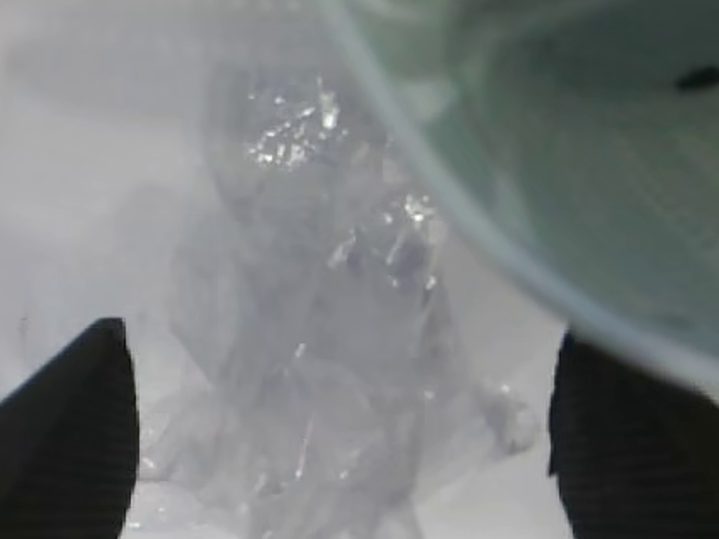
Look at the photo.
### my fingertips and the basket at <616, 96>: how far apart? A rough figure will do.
6 centimeters from the fingertips.

